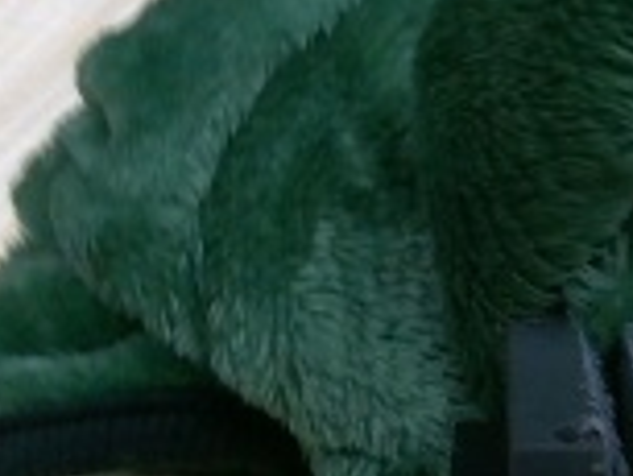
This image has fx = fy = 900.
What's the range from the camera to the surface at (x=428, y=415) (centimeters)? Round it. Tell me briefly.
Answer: Maybe 10 cm.
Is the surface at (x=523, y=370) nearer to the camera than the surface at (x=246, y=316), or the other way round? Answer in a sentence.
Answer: The surface at (x=523, y=370) is closer to the camera.
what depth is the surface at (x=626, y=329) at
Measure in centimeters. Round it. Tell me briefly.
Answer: Around 9 cm.
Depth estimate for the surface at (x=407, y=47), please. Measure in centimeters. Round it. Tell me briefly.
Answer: About 11 cm from the camera.
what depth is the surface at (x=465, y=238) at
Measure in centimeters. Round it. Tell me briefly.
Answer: Roughly 10 cm from the viewpoint.
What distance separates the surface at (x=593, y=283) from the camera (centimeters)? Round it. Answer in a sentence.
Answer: The depth is 9 cm.
